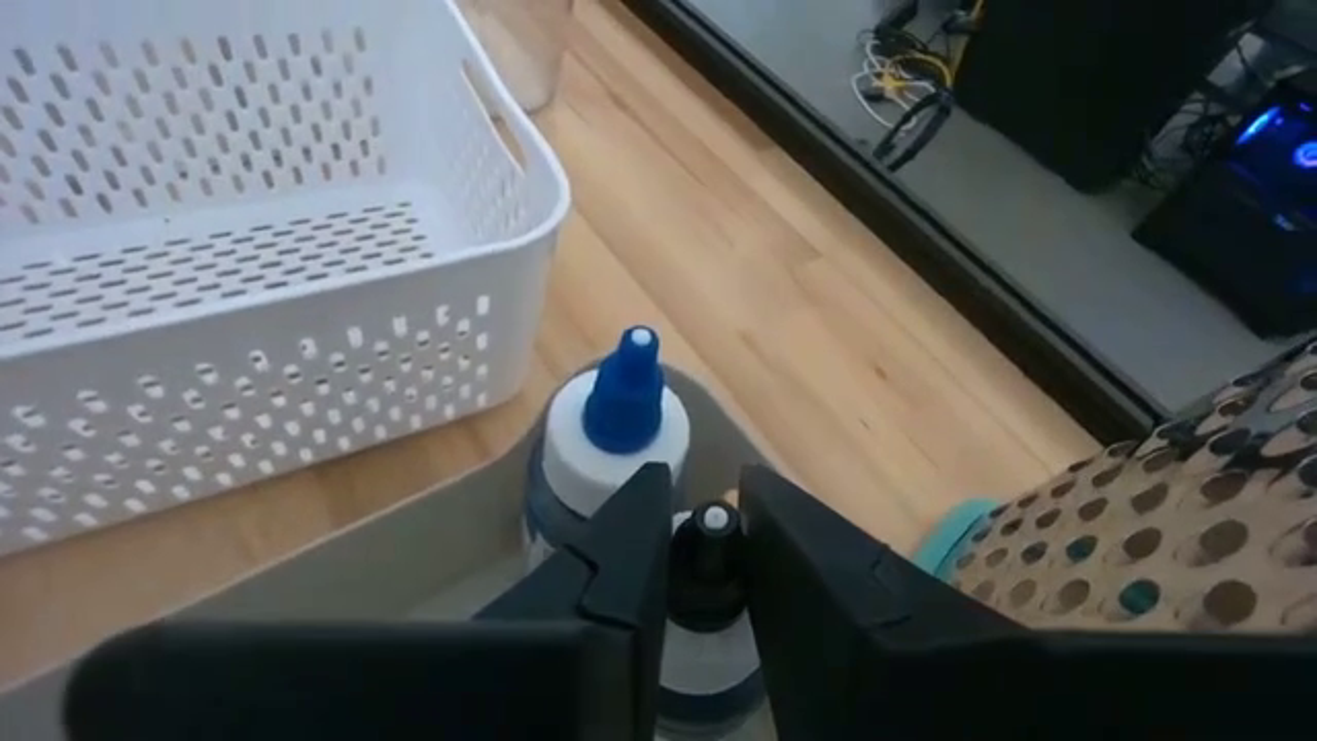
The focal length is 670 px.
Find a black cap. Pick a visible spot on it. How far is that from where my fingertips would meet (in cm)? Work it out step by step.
Where the fingertips would meet: pixel (717, 488), depth ≈ 10.9 cm
Black cap: pixel (706, 577), depth ≈ 9.7 cm
Ahead = object depth - fingertip depth = 9.7 - 10.9 = -1.2 cm
Right of the fingertips ≈ -0.3 cm
Down from the fingertips ≈ 1.1 cm
Straight-line distance = √(ahead² + right² + down²) = √((-1.2)² + (-0.3)² + 1.1²) = 1.7 cm
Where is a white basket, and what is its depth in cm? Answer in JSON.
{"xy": [280, 215], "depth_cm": 27.1}
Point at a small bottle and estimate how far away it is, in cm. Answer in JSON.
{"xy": [614, 420], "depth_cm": 11.3}
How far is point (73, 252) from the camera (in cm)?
24.3
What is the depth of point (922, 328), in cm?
30.4
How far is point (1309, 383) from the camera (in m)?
0.127
